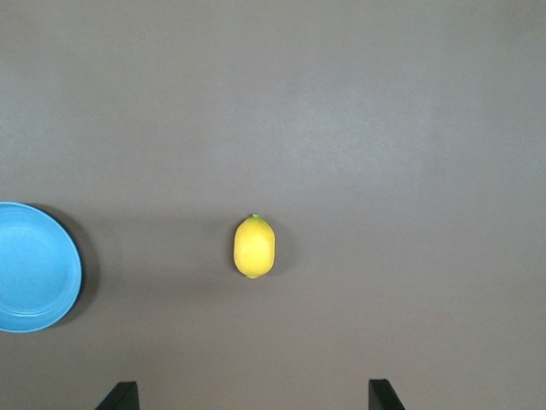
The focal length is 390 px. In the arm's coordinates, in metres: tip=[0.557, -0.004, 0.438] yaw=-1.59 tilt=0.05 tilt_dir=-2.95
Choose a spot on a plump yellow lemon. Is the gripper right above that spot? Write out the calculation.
Plump yellow lemon: at (254, 244)
Where the gripper would land: (266, 240)
Gap right in the picture ≈ -0.017 m
Gap up in the picture ≈ -0.004 m
Picture right, in the arm's axes = (cos(yaw), sin(yaw)) = (cos(-1.59), sin(-1.59)) = (-0.019, -1.000)
Picture up, in the arm's axes = (-sin(yaw), cos(yaw)) = (1.000, -0.019)
Move = gap right × picture right + gap up × picture up = -0.017 × (-0.019, -1.000) + (-0.004) × (1.000, -0.019) = (-0.004, 0.017) m
New position = tip + move = (0.557, -0.004) + (-0.004, 0.017) = (0.553, 0.013) m
Length of the move = √((-0.004)² + 0.017²) = 0.017 m
Lined up (within 0.02 m)? 0.017 < 0.02, so yes
